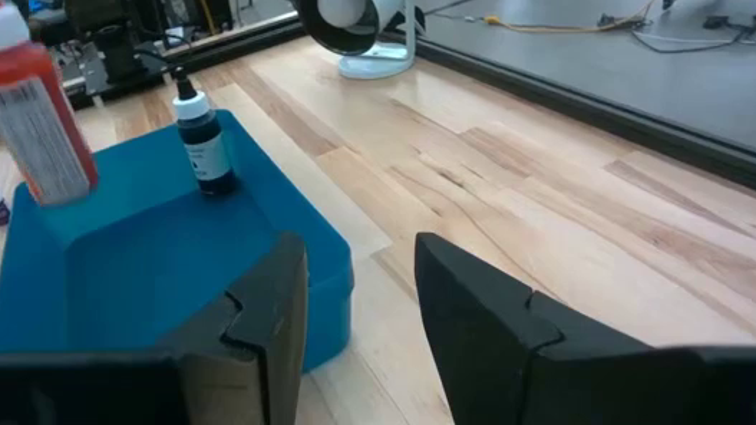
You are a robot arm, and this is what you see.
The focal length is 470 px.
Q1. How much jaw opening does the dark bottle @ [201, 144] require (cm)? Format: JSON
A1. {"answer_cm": 3.2}

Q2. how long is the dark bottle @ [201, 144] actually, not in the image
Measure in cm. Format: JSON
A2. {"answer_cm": 11.7}

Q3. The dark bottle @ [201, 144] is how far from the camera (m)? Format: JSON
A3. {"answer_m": 0.397}

